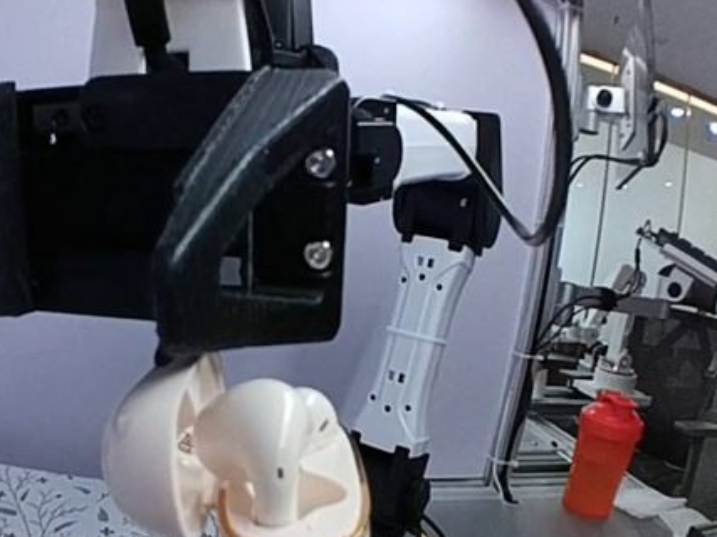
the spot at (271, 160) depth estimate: 9.8 cm
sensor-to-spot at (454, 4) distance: 70.8 cm
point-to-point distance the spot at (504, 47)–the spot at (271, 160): 72.6 cm
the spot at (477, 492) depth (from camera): 75.3 cm
